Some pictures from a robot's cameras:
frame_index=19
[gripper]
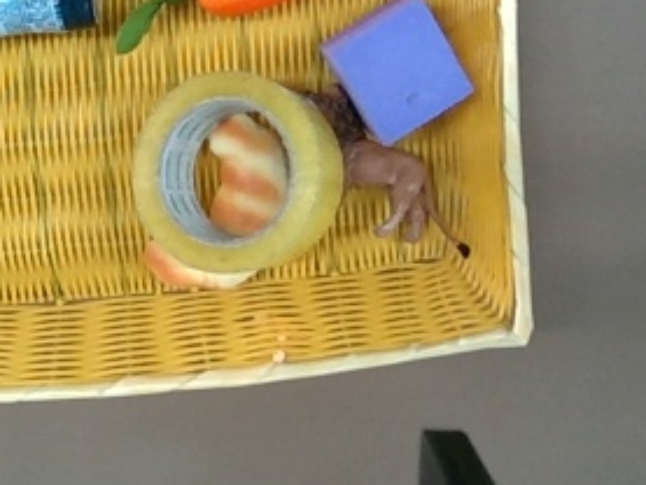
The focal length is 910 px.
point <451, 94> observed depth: 50 cm.
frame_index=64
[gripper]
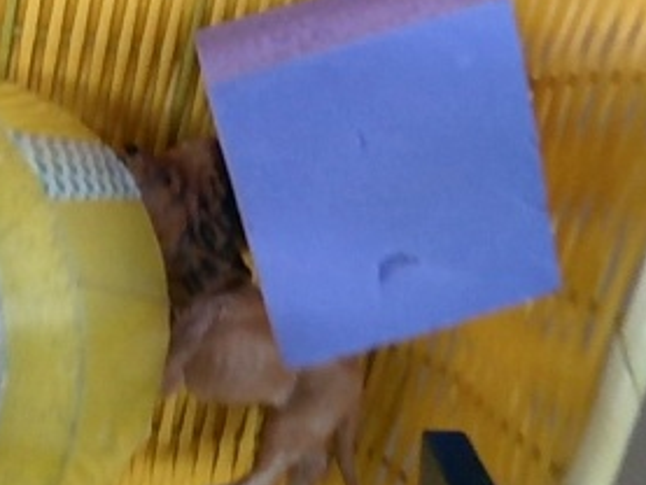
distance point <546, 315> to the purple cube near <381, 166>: 6 cm.
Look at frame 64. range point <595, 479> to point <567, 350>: 3 cm.
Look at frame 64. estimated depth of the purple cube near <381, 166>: 17 cm.
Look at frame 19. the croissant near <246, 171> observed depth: 53 cm.
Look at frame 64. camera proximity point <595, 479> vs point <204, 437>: Point <595, 479>.
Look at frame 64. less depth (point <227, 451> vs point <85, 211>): Point <85, 211>.
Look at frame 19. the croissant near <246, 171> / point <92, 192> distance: 10 cm.
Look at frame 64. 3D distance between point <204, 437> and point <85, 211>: 11 cm.
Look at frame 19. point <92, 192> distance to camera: 56 cm.
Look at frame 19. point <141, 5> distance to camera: 52 cm.
